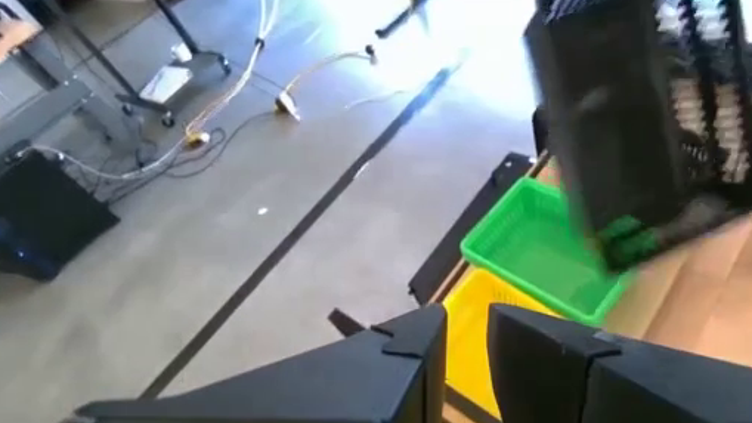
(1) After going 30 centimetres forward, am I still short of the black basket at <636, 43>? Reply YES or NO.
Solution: NO
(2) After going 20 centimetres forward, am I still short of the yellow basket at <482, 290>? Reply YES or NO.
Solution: YES
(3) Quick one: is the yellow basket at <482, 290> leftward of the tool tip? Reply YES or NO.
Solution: NO
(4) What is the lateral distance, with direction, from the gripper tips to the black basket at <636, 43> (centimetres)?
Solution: right by 12.0 centimetres
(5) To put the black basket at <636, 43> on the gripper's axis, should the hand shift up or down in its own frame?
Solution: up
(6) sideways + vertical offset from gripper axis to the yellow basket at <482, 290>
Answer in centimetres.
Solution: right by 5.1 centimetres, then down by 15.3 centimetres
